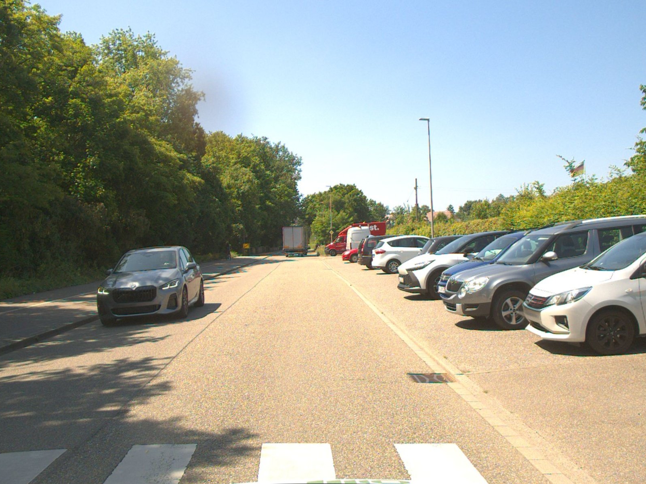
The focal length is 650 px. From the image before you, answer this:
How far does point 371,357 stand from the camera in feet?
29.1

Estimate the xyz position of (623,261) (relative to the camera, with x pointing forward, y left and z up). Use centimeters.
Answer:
(856, -395, -24)

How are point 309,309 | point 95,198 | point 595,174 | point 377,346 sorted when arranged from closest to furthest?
point 377,346, point 309,309, point 595,174, point 95,198

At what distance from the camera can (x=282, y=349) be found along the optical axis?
31.3ft

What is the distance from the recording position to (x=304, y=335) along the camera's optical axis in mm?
10990

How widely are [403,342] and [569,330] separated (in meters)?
2.67

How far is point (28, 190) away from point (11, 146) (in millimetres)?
4326

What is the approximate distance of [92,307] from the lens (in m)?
17.3

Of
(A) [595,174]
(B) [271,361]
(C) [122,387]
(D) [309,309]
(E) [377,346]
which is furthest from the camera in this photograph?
(A) [595,174]

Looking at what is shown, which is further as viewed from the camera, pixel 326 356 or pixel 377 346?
pixel 377 346

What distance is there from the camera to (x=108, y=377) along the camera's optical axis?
7.81 m

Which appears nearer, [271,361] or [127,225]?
[271,361]

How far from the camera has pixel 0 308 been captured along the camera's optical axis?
17.1 m

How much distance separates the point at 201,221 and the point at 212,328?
52782mm

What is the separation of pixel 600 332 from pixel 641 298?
0.66m

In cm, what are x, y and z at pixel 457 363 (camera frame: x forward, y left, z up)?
(836, -172, -148)

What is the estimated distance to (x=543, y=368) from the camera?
7.62m

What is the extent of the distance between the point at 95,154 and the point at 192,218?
29.3 metres

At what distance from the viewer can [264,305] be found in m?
16.1

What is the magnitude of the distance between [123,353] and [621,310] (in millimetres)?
6942

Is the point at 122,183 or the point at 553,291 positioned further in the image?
the point at 122,183

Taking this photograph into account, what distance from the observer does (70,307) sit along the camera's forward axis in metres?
17.1

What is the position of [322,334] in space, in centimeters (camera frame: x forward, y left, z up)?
(1100, 1, -150)
